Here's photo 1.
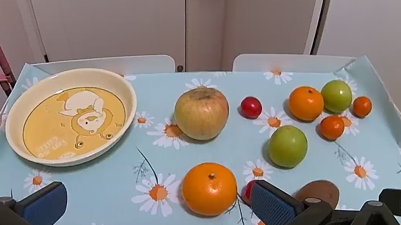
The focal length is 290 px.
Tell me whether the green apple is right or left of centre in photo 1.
right

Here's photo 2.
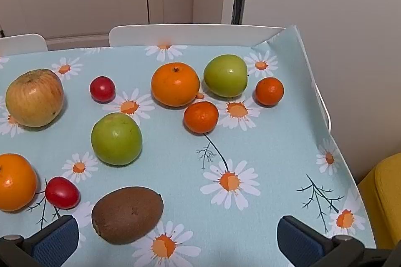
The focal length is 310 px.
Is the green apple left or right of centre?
left

